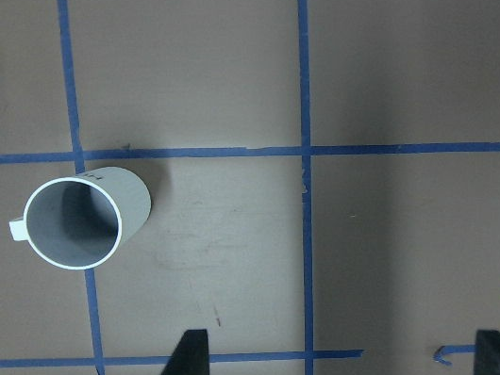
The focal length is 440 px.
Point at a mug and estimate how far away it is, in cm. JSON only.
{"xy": [82, 215], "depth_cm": 46.0}
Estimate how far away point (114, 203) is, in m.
0.369
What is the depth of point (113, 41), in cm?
43.8
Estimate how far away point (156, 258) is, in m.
0.479
